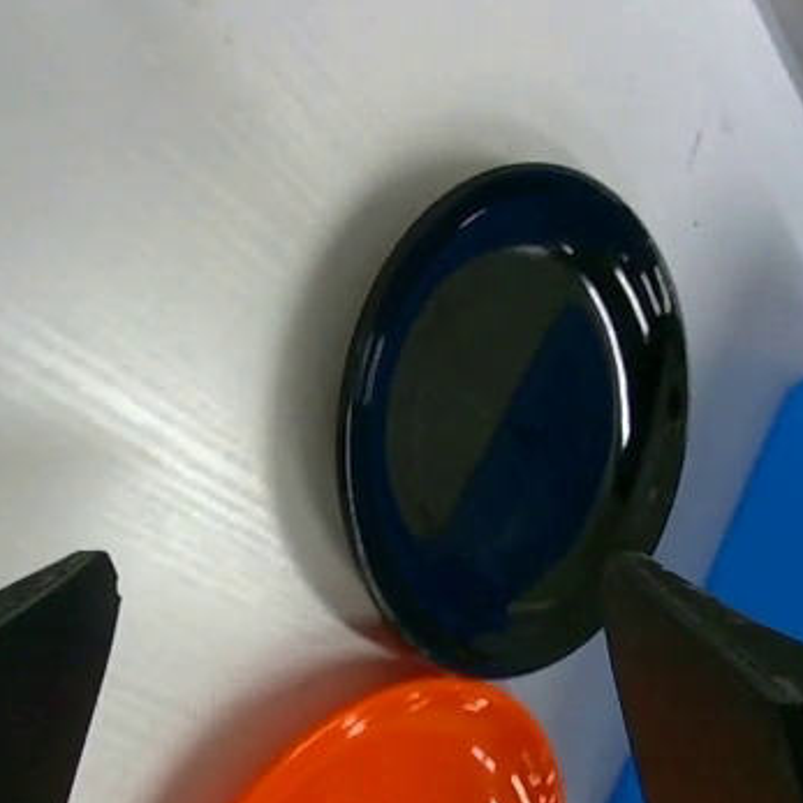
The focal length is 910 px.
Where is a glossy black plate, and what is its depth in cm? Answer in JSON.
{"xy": [512, 415], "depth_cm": 27.2}
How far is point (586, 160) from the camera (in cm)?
28.7
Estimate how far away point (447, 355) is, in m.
0.25
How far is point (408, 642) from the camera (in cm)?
24.5
